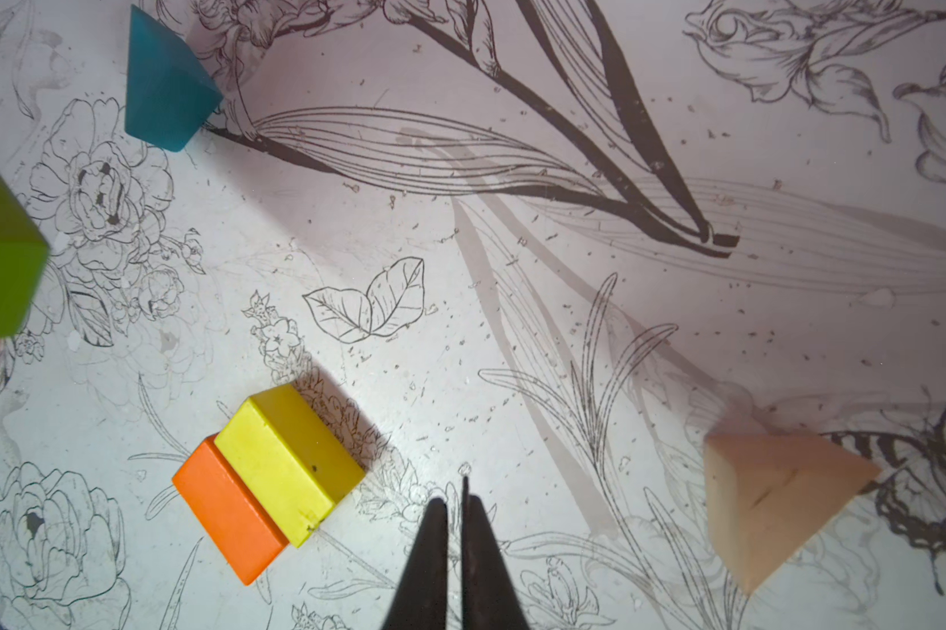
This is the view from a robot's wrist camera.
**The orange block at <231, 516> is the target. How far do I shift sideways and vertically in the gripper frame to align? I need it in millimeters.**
Aligning the claw with the orange block at <231, 516> in gripper coordinates takes 101 mm left and 72 mm down.

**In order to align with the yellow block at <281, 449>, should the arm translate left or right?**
Left.

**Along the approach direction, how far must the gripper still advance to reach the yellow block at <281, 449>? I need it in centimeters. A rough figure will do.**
Something like 6 cm.

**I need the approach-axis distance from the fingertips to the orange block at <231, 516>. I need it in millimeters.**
Roughly 53 mm.

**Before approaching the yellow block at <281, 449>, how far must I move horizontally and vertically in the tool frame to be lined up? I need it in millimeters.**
The gripper should go 75 mm left and 41 mm down.

